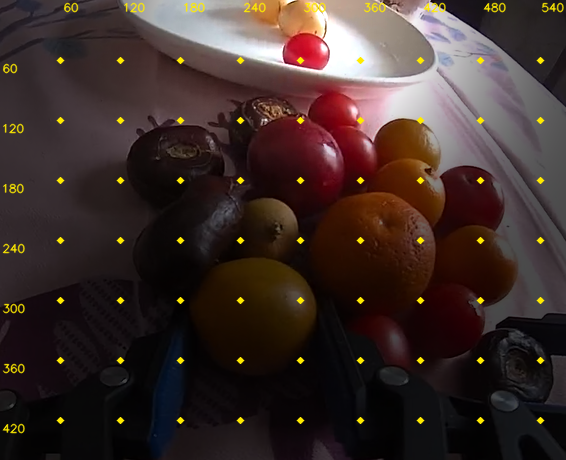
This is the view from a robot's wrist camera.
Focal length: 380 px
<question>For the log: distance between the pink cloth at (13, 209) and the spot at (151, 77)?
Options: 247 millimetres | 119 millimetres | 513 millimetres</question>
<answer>119 millimetres</answer>
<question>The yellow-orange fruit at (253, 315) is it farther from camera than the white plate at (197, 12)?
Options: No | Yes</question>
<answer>No</answer>
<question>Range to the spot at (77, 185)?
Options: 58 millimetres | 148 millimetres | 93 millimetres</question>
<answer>148 millimetres</answer>
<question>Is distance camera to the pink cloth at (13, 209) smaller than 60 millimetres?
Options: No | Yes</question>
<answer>No</answer>
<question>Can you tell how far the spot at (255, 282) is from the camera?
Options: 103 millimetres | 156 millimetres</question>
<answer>103 millimetres</answer>
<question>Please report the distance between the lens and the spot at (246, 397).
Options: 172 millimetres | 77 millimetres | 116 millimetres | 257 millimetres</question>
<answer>116 millimetres</answer>
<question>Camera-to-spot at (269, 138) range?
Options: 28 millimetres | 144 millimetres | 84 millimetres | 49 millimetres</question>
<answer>144 millimetres</answer>
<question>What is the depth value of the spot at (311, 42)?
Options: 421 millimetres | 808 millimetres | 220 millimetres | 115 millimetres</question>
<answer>220 millimetres</answer>
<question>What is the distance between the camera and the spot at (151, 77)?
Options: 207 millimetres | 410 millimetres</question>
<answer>207 millimetres</answer>
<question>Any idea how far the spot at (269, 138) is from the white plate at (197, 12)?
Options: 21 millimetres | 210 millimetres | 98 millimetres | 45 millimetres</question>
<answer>210 millimetres</answer>
